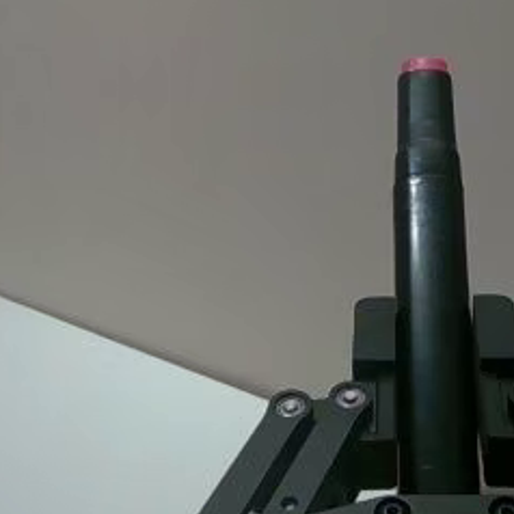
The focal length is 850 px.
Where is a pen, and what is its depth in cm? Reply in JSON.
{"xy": [424, 230], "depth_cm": 17.1}
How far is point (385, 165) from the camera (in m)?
0.377
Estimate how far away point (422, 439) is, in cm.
14.8
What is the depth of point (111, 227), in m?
0.548
